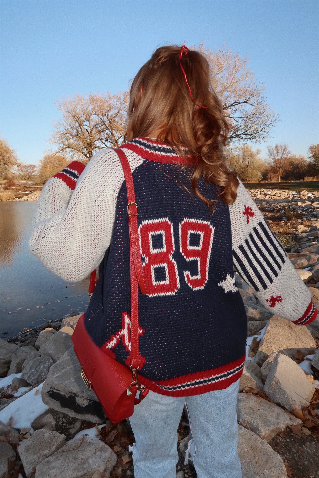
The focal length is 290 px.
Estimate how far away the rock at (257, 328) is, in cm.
299.0
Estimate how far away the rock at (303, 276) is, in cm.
417.2
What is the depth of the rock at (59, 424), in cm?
208.4
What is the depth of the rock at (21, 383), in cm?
281.6
